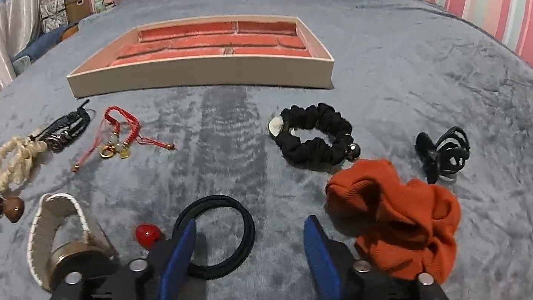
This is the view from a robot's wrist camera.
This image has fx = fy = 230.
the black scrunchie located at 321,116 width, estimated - 5.5 centimeters
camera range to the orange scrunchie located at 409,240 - 8.2 centimeters
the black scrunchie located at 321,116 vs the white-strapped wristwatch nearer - the white-strapped wristwatch
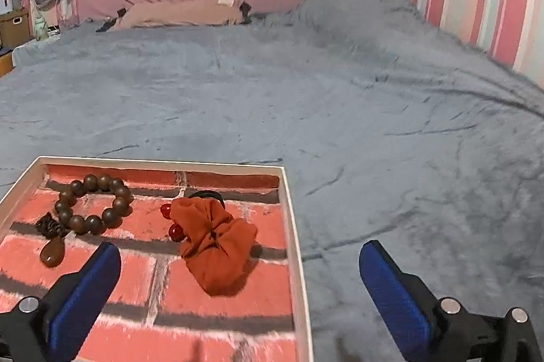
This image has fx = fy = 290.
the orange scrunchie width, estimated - 7.3 centimeters
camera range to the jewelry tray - 20.4 centimeters
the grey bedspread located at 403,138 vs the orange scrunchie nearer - the orange scrunchie
